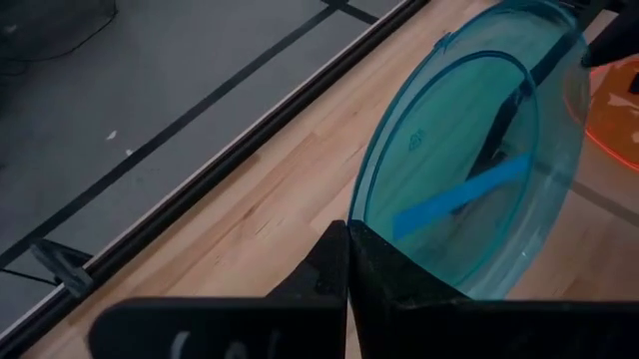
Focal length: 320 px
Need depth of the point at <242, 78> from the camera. 1805 millimeters
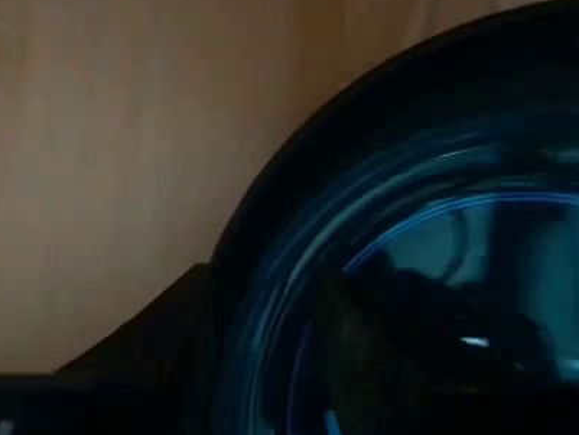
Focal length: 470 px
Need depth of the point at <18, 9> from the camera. 133 millimeters
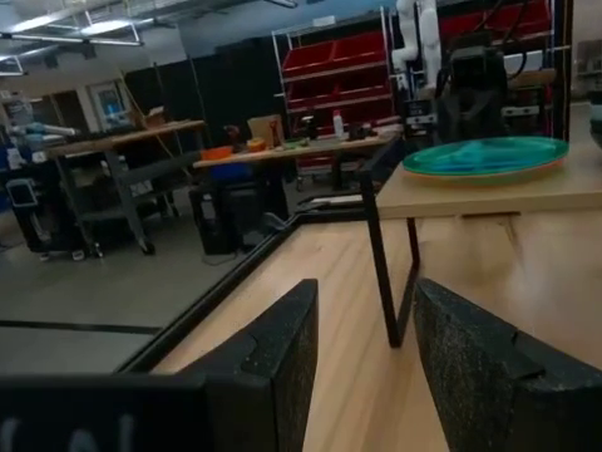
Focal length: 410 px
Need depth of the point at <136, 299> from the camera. 2907 millimeters
